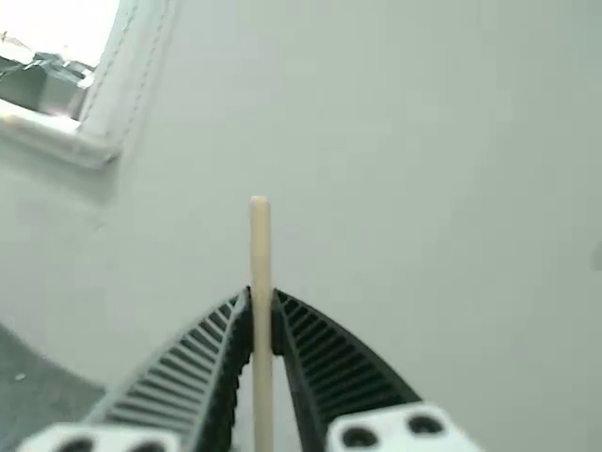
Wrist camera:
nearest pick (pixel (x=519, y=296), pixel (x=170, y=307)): pixel (x=519, y=296)
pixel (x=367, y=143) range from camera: 46.4 cm
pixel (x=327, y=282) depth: 49.1 cm
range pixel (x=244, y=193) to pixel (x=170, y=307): 17.5 cm
